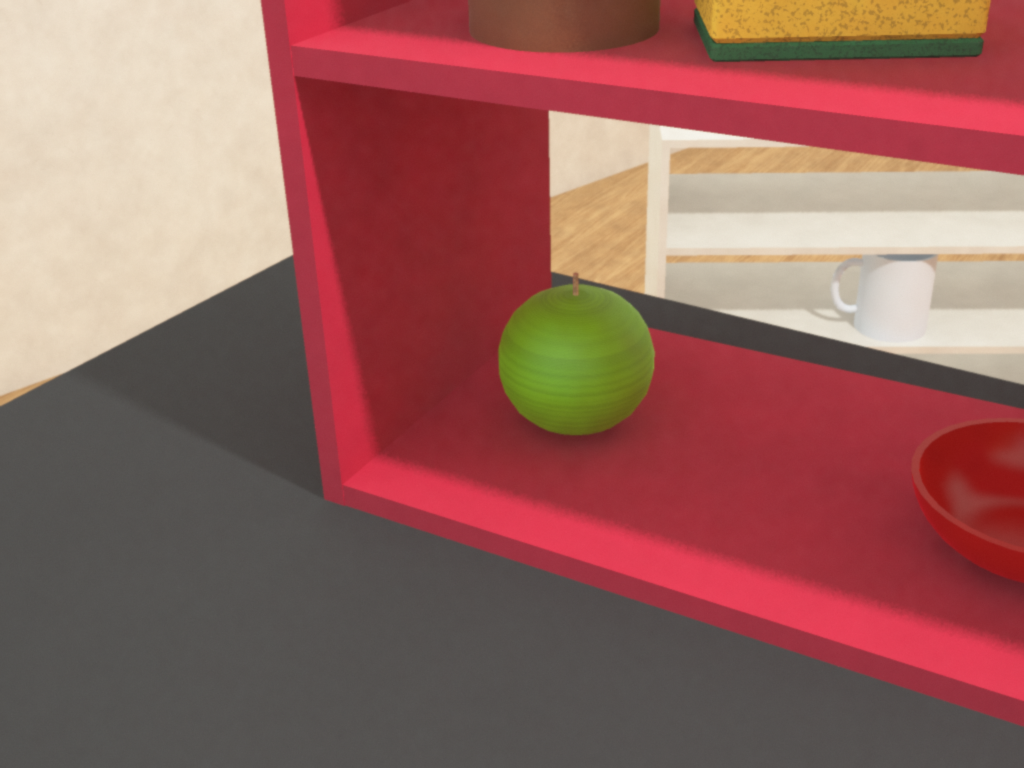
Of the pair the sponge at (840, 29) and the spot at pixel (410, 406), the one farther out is the spot at pixel (410, 406).
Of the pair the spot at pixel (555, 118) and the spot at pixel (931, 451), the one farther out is the spot at pixel (555, 118).
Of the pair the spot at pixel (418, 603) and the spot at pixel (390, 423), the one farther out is the spot at pixel (390, 423).
